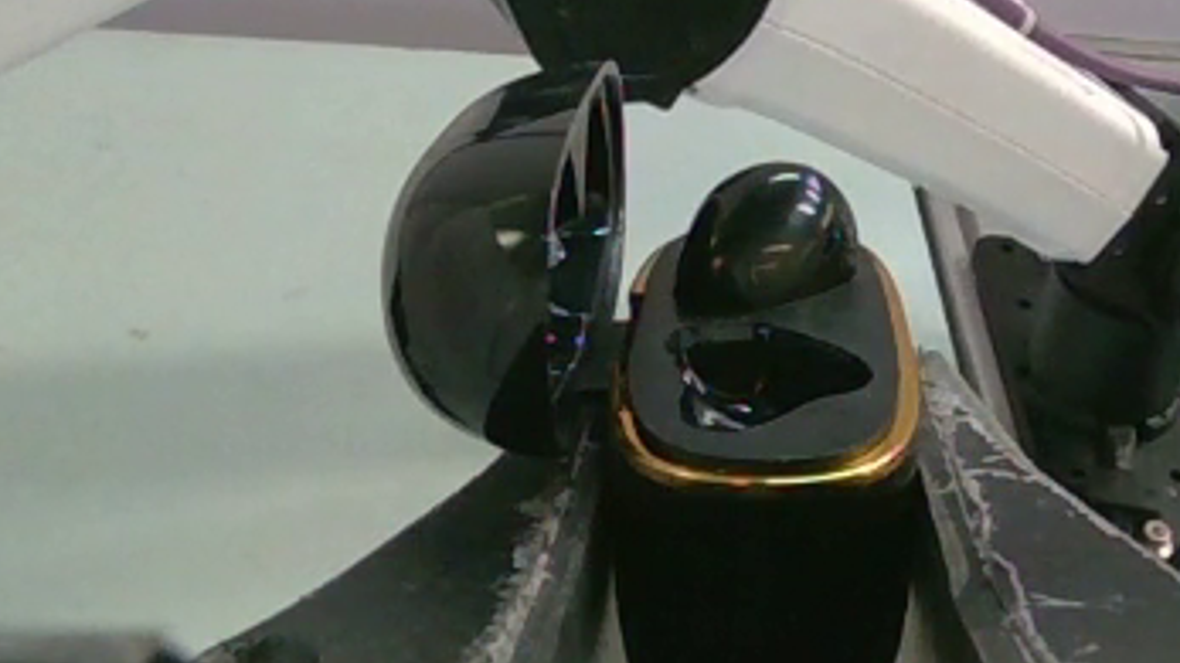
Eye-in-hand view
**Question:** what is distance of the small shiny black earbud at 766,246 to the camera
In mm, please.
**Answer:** roughly 120 millimetres

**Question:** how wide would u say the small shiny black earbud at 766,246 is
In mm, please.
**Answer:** roughly 15 millimetres

